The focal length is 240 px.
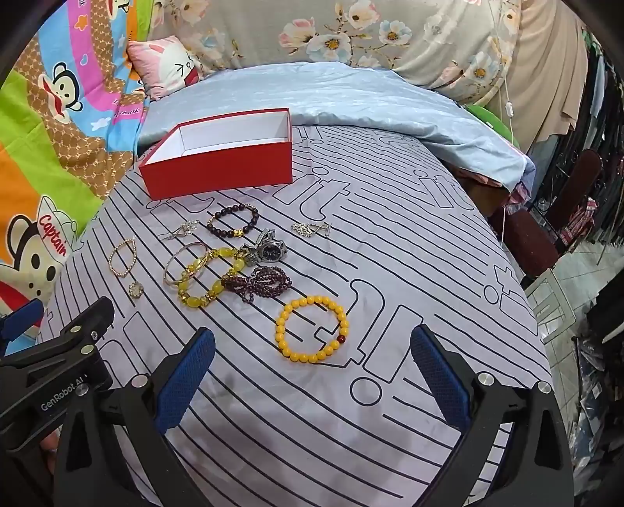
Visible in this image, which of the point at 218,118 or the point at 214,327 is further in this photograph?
the point at 218,118

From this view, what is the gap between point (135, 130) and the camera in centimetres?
42.6

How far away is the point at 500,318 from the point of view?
0.208 metres

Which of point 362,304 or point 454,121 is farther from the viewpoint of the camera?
point 454,121

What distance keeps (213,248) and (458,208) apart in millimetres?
347

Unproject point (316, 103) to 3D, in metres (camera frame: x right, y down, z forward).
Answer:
(0.007, -0.395, 0.506)

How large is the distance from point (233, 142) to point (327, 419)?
0.481 m

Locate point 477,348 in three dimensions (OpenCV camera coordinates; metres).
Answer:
(0.163, 0.085, 0.189)

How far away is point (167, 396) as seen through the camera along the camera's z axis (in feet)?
0.203

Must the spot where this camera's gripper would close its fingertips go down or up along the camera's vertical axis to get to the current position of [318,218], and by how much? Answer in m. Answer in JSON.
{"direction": "up", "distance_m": 0.090}

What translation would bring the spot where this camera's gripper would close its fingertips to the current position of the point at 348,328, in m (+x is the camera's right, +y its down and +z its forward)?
(0.030, 0.021, 0.075)

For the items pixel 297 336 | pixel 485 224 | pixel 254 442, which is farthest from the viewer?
pixel 485 224

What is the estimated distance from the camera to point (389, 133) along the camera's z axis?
48.8cm

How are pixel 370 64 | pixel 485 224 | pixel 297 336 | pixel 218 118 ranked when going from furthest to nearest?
pixel 370 64, pixel 218 118, pixel 485 224, pixel 297 336

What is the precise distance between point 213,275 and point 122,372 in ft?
0.470

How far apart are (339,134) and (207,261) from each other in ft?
1.241

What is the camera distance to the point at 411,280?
9.32 inches

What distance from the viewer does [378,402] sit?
0.163 meters

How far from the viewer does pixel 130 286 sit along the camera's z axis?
0.705ft

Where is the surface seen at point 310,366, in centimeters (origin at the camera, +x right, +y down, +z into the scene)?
(-0.2, 8.3, 18.2)

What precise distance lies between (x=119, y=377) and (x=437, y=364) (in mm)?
255

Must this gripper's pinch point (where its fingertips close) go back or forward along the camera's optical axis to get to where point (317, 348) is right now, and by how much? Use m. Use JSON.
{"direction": "forward", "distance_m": 0.064}

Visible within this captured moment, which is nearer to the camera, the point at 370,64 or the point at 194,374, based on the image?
the point at 194,374

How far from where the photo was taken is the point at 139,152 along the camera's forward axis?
444 millimetres

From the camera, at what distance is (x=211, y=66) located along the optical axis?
851mm

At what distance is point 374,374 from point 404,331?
0.164 feet

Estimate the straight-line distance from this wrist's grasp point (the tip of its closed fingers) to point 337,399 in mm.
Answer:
80
